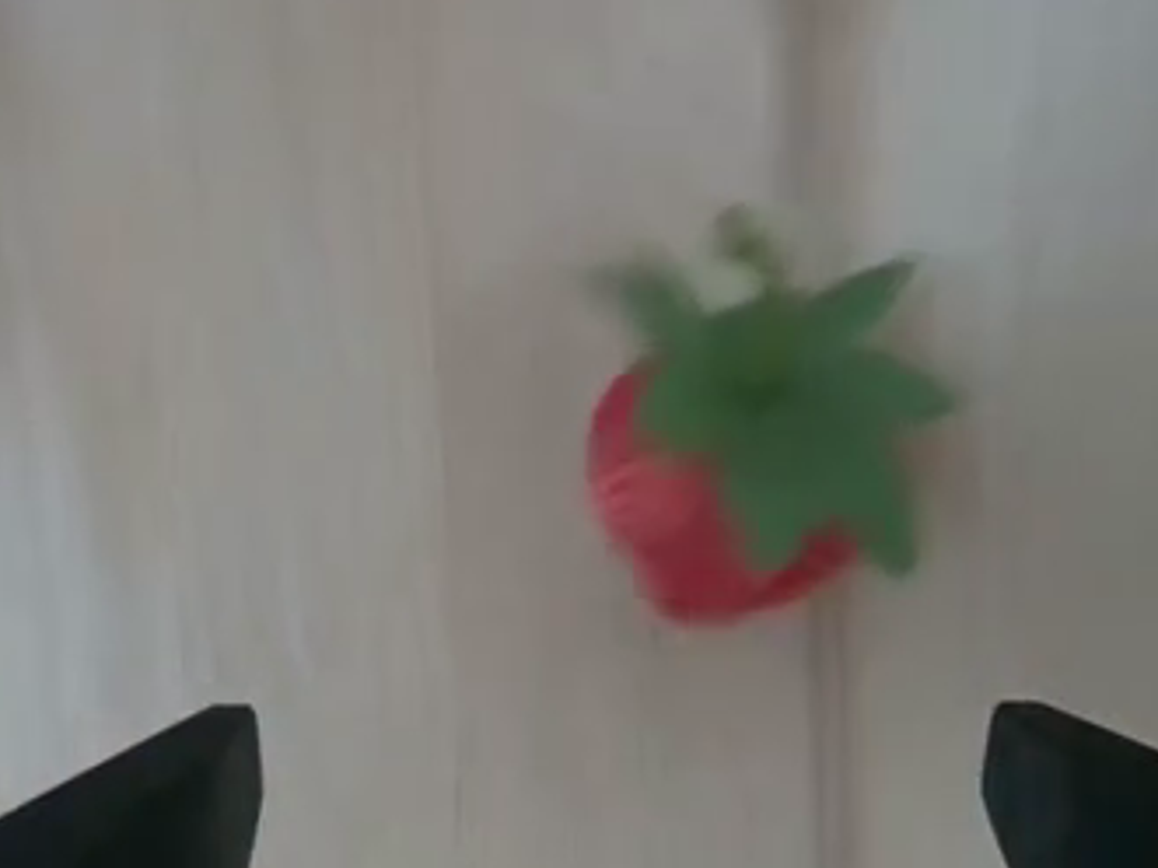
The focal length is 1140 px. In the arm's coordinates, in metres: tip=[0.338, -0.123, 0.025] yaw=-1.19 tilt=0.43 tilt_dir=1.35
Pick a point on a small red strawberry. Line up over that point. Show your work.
Small red strawberry: at (750, 491)
Where the gripper would land: (711, 691)
Error right in the image ≈ 0.007 m
Error up in the image ≈ 0.026 m
Image right, in the arm's axes = (cos(yaw), sin(yaw)) = (cos(-1.19), sin(-1.19)) = (0.372, -0.928)
Image up, in the arm's axes = (-sin(yaw), cos(yaw)) = (0.928, 0.372)
Move = error right × image right + error up × image up = 0.007 × (0.372, -0.928) + 0.026 × (0.928, 0.372) = (0.027, 0.003) m
Goal = tip + move = (0.338, -0.123) + (0.027, 0.003) = (0.365, -0.120) m
Length of the move = √(0.027² + 0.003²) = 0.027 m
Lined up already (within 0.02 m)? 0.027 ≥ 0.02, so no
